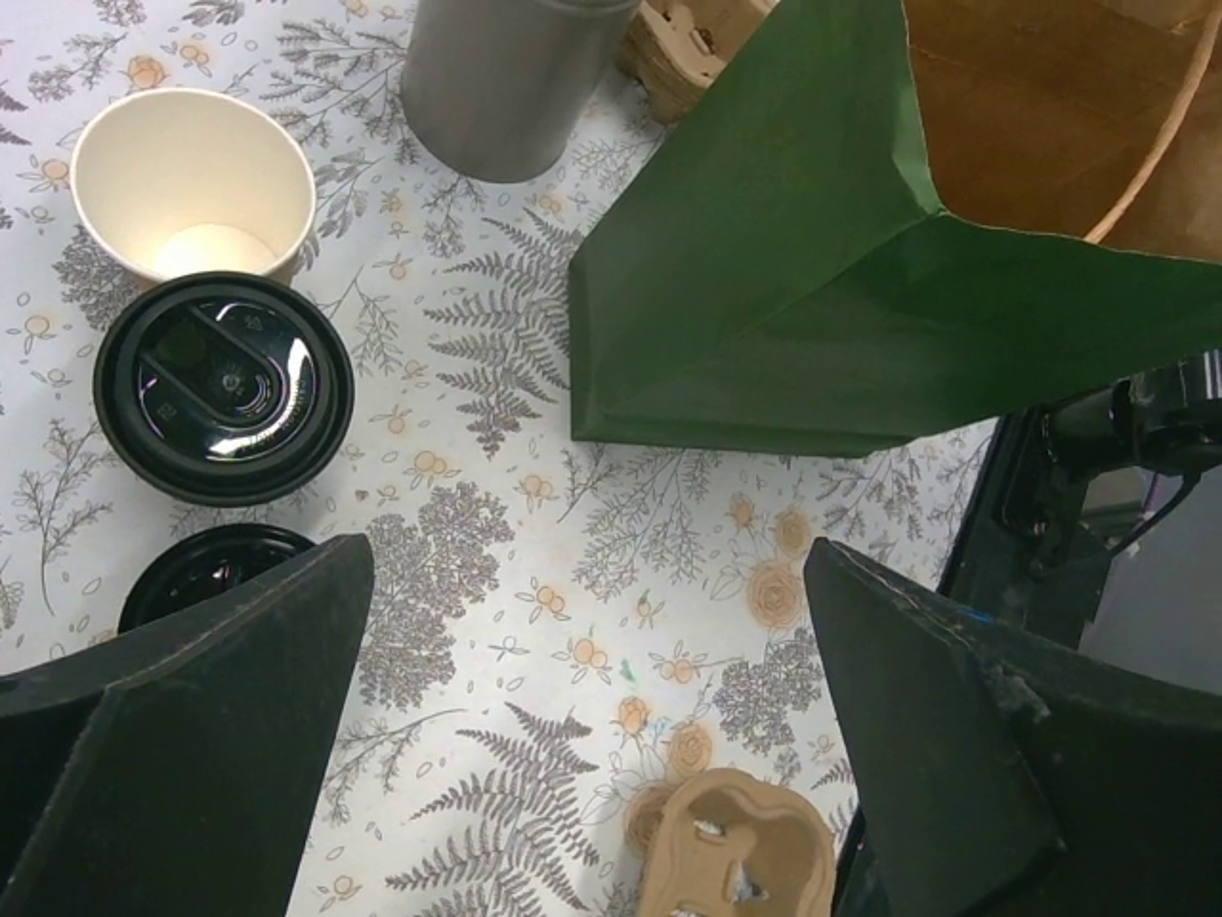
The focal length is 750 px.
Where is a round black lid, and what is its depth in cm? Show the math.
Location: (222, 373)
Edges: (223, 272), (223, 505)
Span in pixels = 505 − 272 = 233 px
Physical span ≈ 8.8 cm
Depth = focal length × physical span ÷ span in pixels = 750 × 8.8 ÷ 233 = 28.3 cm
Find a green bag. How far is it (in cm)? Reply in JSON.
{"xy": [783, 295], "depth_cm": 24.8}
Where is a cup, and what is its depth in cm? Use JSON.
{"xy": [193, 182], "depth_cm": 33.8}
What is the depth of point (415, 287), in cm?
41.6
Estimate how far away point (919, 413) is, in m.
0.387
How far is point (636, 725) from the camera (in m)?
0.406
